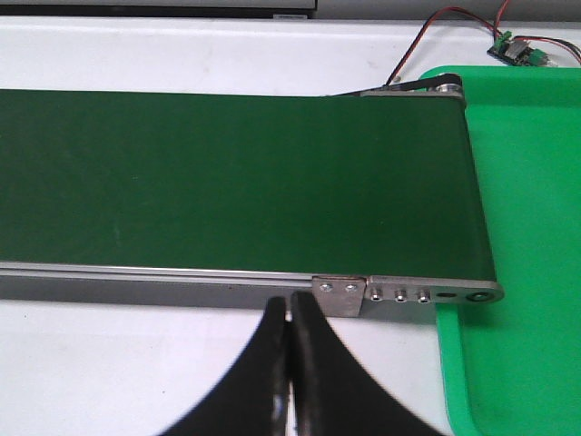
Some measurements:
point (x=361, y=66) distance to camera: 46.6 cm
dist point (x=361, y=66) to point (x=199, y=360): 32.6 cm
which farther point (x=79, y=54) vs point (x=74, y=306): point (x=79, y=54)
far object point (x=276, y=189) vs point (x=140, y=94): point (x=140, y=94)
camera range to point (x=423, y=102): 34.4 cm
range to point (x=199, y=360): 31.8 cm
